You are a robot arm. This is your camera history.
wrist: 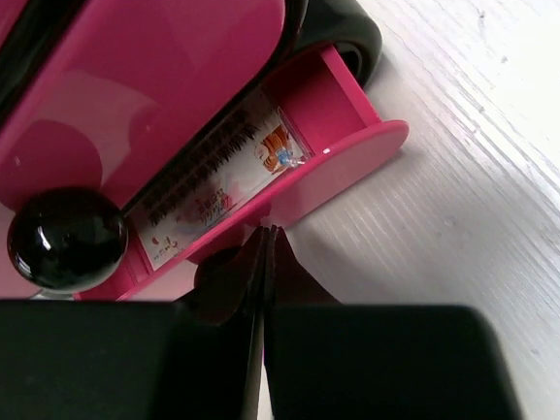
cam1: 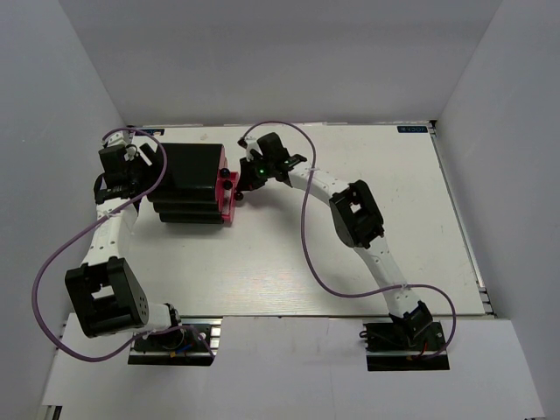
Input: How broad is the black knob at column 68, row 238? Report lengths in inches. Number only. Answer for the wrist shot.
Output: 1.2
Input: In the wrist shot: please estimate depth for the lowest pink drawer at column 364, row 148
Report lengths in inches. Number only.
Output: 4.7
